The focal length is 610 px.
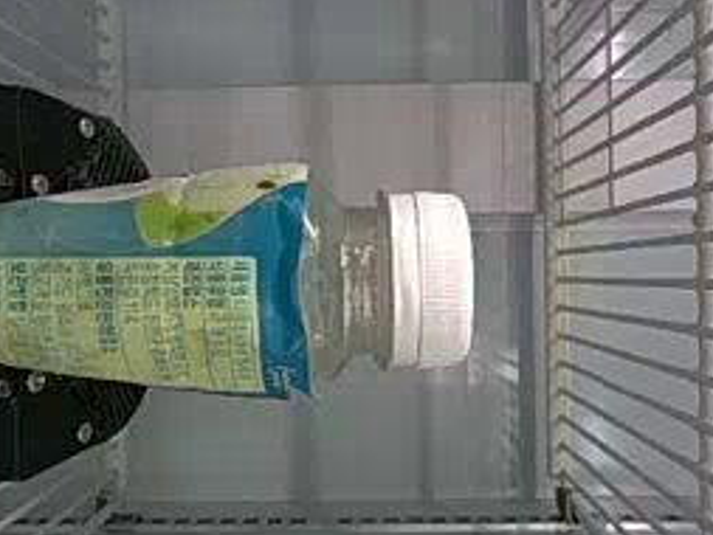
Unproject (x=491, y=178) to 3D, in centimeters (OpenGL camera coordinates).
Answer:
(8.6, 5.7, -39.2)

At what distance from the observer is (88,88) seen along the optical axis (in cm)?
39.0

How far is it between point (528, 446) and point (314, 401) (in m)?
0.148

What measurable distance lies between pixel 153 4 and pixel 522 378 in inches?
13.76

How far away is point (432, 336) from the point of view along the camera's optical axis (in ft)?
0.427

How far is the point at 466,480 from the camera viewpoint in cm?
41.0

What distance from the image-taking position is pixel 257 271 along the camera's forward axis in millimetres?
117

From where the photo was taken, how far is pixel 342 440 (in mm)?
412

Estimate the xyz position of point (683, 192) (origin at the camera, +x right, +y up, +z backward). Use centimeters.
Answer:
(12.1, 2.8, -22.8)

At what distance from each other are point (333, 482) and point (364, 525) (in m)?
0.059

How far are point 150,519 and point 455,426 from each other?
202mm

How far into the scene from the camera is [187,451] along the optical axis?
1.342ft

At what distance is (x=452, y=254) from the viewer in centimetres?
12.9

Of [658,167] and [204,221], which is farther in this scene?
[658,167]

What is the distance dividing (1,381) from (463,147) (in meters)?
0.319

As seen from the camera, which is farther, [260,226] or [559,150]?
[559,150]

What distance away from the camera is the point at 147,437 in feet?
1.338

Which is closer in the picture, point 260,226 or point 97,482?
point 260,226

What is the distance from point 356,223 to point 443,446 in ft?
1.021

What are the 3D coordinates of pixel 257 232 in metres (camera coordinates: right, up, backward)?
(-0.019, 0.007, -0.118)

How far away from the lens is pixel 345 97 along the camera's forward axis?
15.46 inches
